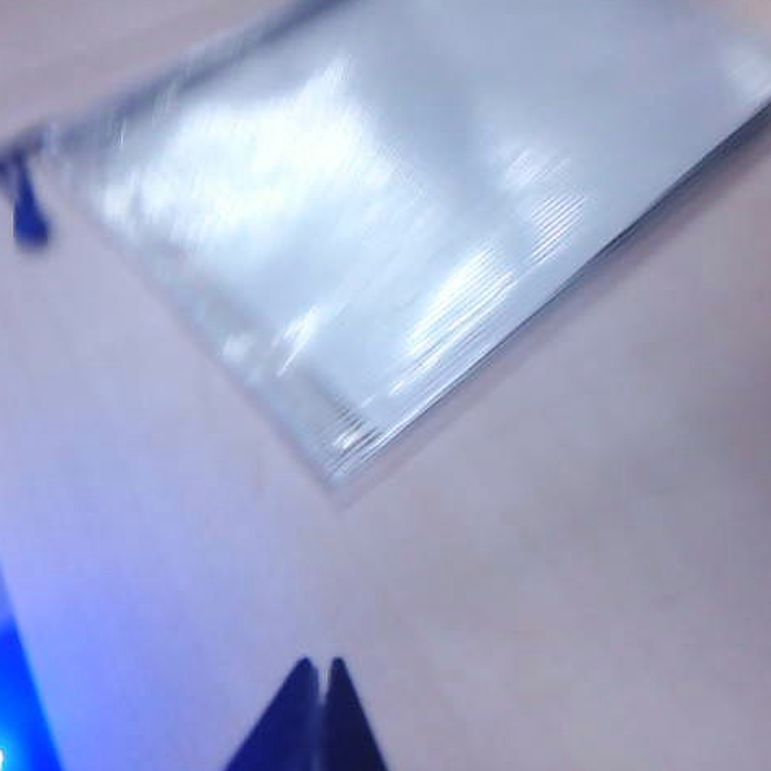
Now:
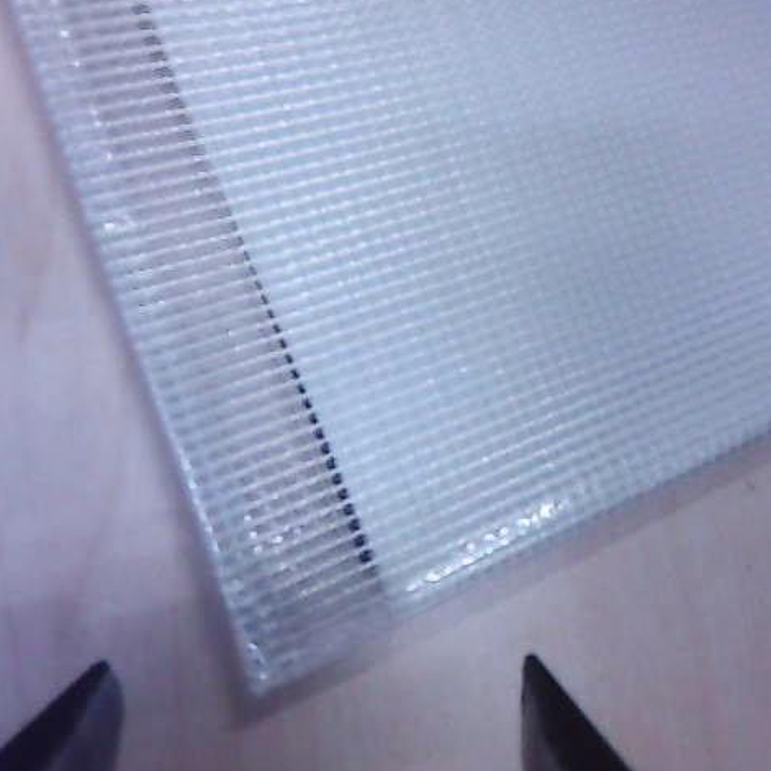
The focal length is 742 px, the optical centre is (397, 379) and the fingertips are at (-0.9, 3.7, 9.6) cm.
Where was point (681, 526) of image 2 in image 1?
[520, 372]
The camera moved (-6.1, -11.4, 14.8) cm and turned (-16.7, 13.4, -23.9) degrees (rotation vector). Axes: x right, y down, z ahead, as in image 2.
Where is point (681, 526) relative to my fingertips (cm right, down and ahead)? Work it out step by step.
In image 1: (520, 372)
Lens distortion: small
With the camera's turn undone = (520, 372) rotated by (16.7, -13.4, 23.9) degrees = (388, 172)
Shift in y = 172 - 526 = -354 px
Pixels from centre = 172 - 379 = -207 px
Depth = (focal length * move down - pixels from centre * move ahead) / shift = (742 * (-11.4) - (-207) * 14.8) / (-354) = (-8458.8 - (-3063.6)) / (-354) = -5395.2 / (-354) = 15.2 cm
Right of the camera = (x - centre x) * depth / focal length = (681 - 397) * 15.2 / 742 = 5.8 cm
Down from the camera = (y - centre y) * depth / focal length = (526 - 379) * 15.2 / 742 = 3.0 cm
From the fingertips = (right, down, depth) - fingertips = (5.8, 3.0, 15.2) - (-0.9, 3.7, 9.6) = (6.7, -0.7, 5.6) cm
Would the fingertips close on that exact spot? no
